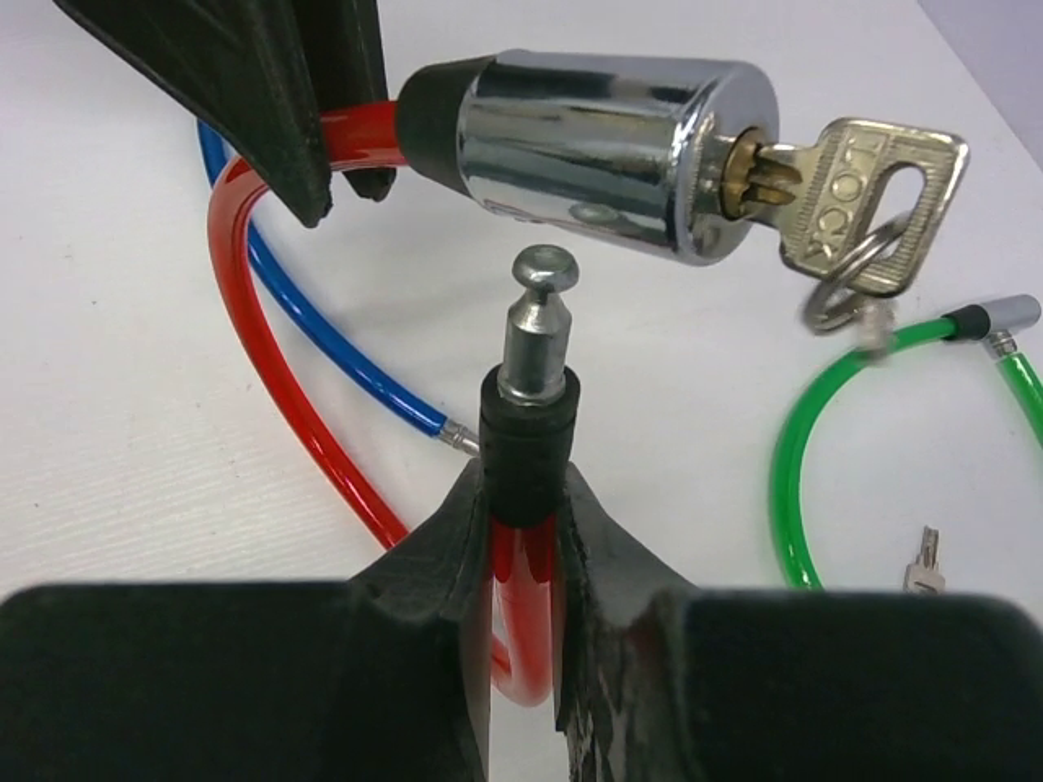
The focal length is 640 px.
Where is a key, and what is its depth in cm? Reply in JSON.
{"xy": [817, 194], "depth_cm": 8.0}
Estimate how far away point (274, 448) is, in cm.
28.4
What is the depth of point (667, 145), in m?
0.08
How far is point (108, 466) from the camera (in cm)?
26.8
